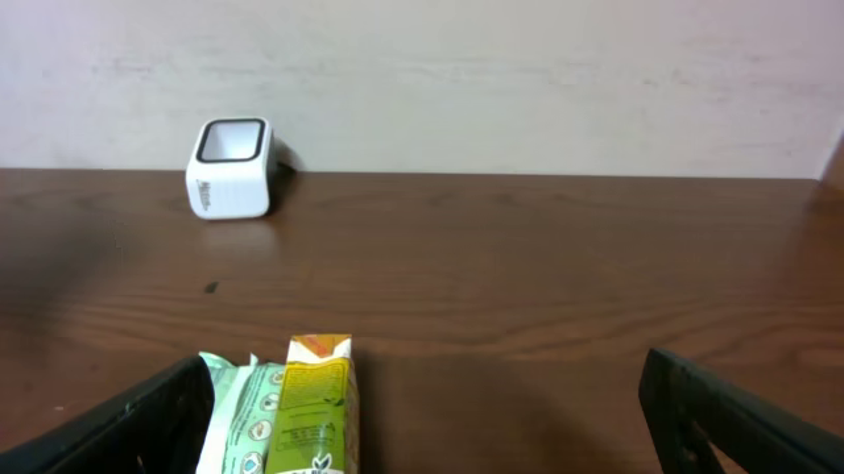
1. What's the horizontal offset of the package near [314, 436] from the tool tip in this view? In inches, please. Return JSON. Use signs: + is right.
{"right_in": -1.9}
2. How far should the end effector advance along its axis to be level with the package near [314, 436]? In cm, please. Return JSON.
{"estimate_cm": 6.9}
